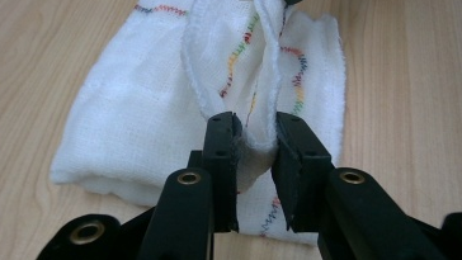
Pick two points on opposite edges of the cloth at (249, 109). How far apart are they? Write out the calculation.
Real size ≈ 13.7 cm
Endpoints: (93, 68), (340, 134)
Size in pixels = √((340 − 93)² + (134 − 68)²) = 256 px
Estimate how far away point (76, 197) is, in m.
0.150
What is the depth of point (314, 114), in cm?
15.9
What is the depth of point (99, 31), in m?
0.204
